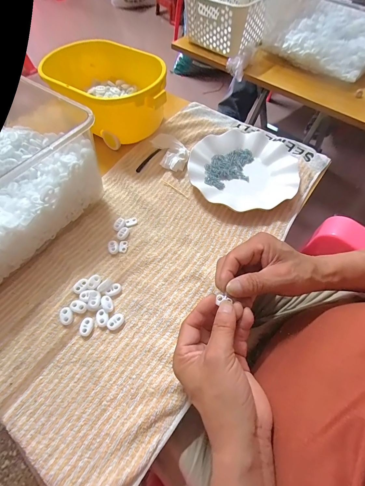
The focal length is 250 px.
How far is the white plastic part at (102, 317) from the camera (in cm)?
31.7
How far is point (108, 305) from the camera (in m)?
0.320
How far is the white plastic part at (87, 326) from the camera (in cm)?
31.2
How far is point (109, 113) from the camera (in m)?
0.428
